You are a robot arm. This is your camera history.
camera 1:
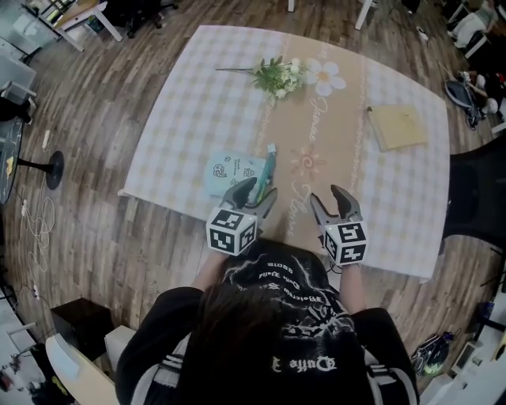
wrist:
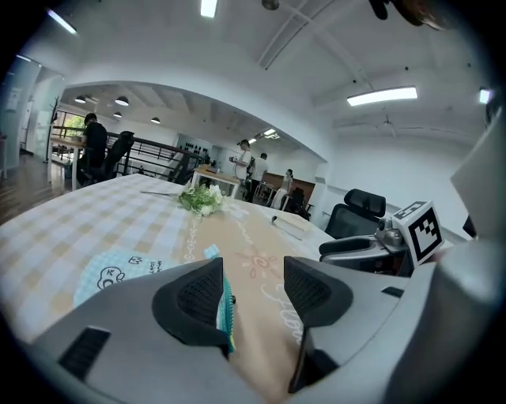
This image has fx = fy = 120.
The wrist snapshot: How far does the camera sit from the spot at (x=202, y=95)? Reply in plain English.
From where the picture was taken, the spot at (x=202, y=95) is about 1.91 metres away.

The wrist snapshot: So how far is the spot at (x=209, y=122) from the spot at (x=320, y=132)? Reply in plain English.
The actual distance between the spot at (x=209, y=122) and the spot at (x=320, y=132) is close to 4.25 metres.

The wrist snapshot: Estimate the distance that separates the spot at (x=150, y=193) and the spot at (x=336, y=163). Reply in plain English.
The distance of the spot at (x=150, y=193) from the spot at (x=336, y=163) is about 4.35 metres.

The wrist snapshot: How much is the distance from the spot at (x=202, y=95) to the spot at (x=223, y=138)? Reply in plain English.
The spot at (x=223, y=138) lies at a distance from the spot at (x=202, y=95) of about 2.87 metres.

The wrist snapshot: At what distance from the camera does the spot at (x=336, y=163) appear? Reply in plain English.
The z-distance from the camera to the spot at (x=336, y=163) is 3.23 metres.

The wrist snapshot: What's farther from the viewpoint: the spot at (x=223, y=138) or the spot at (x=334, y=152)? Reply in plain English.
Between the spot at (x=223, y=138) and the spot at (x=334, y=152), the object deeper in the scene is the spot at (x=223, y=138).

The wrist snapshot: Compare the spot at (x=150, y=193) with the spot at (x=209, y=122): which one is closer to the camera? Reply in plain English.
When the spot at (x=150, y=193) and the spot at (x=209, y=122) are compared by distance to the camera, the closer is the spot at (x=150, y=193).

